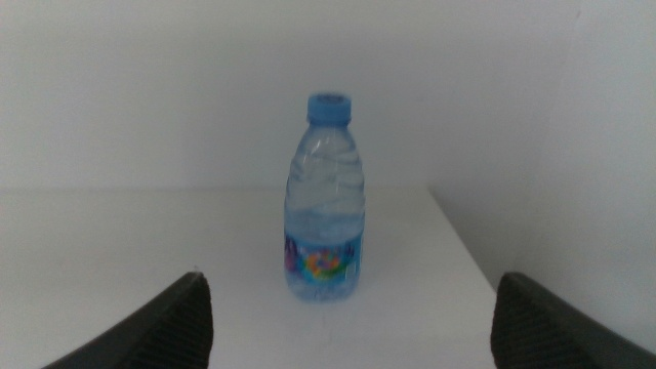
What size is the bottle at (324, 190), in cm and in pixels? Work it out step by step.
Physical size ≈ 16.8 cm
Edges: (321, 301), (328, 94)
Apparent size = √((328 - 321)² + (301 - 94)²) = 207 px
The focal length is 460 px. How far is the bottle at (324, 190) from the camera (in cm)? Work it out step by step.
Depth = focal length × physical size / apparent size = 460 × 16.8 / 207 = 37.3 cm
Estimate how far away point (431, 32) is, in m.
0.51
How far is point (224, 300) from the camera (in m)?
0.39
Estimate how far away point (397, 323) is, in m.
0.38
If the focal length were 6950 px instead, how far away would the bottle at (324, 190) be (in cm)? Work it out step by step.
Depth = focal length × physical size / apparent size = 6950 × 16.8 / 207 = 564.1 cm
